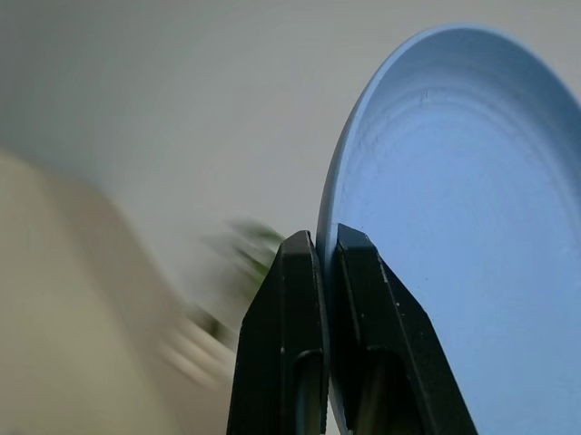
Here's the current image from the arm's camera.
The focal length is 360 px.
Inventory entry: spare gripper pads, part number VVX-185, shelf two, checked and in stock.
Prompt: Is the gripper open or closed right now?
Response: It is closed on the rim of a plate.

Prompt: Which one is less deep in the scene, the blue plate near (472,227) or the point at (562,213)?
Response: Going with the blue plate near (472,227).

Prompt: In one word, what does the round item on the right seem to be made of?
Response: Plastic

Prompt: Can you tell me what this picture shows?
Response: A dark gripper is holding a light blue plate by its rim, with a blurry pale wall and something green in the background.

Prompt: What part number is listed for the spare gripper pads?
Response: The part number listed is VVX-185.

